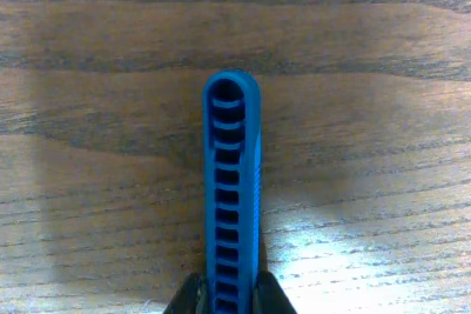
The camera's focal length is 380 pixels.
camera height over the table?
It's 8.6 centimeters up.
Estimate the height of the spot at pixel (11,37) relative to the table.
It's 0.0 centimeters up.
